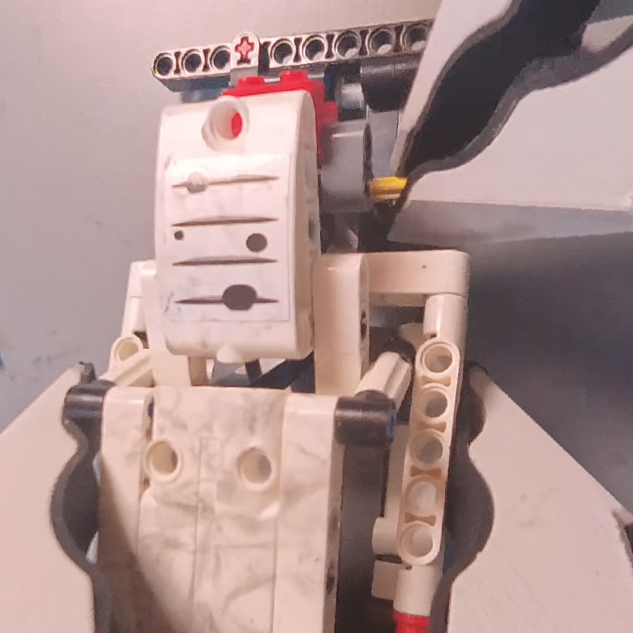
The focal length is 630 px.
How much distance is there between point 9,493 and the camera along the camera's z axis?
0.296 feet

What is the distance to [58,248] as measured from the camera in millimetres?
197

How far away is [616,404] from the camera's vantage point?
155 millimetres

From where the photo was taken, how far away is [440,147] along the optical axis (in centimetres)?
12.8

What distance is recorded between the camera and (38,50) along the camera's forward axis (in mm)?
200

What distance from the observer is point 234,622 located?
0.296 feet

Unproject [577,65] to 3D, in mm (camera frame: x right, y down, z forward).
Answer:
(35, -31, 94)

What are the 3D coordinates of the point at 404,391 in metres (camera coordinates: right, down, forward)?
(0.015, 0.014, 0.107)

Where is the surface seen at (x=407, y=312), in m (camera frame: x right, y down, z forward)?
(0.018, 0.002, 0.132)

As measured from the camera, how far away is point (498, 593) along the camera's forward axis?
75 mm

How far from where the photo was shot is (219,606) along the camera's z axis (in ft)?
0.300

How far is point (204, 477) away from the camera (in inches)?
3.79
